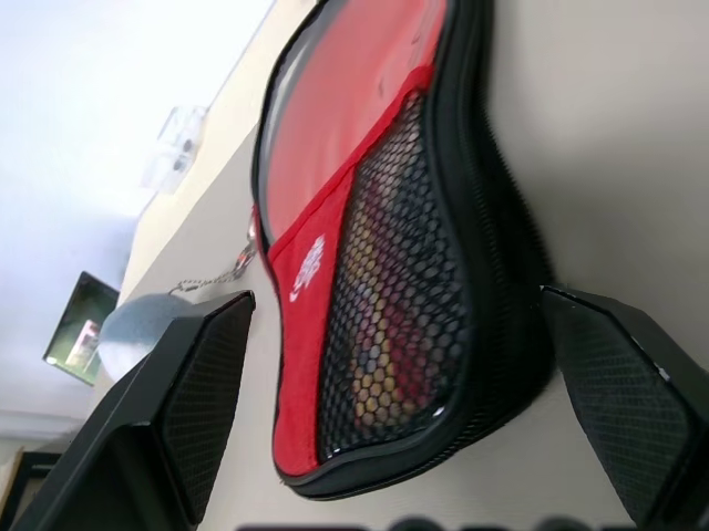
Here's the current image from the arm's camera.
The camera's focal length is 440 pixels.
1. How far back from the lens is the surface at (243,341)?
about 96 mm
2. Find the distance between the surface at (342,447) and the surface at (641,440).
about 73 mm
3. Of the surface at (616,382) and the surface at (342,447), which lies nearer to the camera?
the surface at (616,382)
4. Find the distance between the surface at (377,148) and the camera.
about 157 mm
